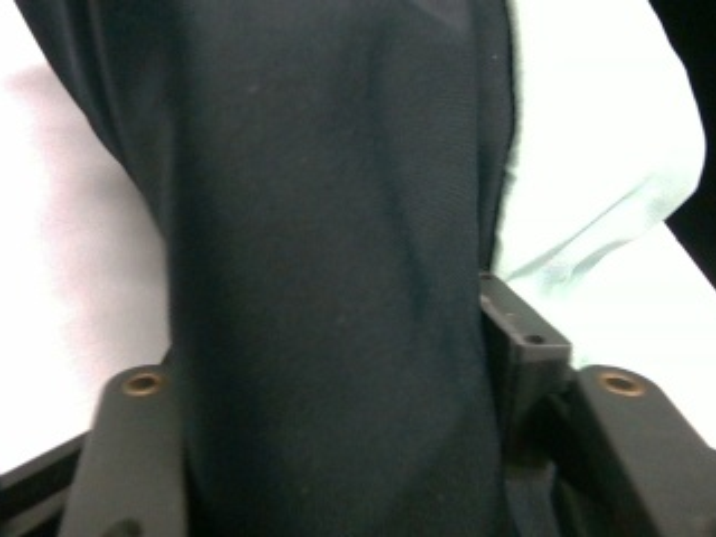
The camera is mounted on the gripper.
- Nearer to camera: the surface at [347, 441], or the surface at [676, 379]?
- The surface at [347, 441].
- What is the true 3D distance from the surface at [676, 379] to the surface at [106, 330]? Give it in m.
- 0.252 metres.
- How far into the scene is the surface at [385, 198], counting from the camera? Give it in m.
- 0.061 metres.
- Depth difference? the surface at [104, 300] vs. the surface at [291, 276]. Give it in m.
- 0.051 metres.
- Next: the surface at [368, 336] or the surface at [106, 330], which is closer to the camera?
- The surface at [368, 336].
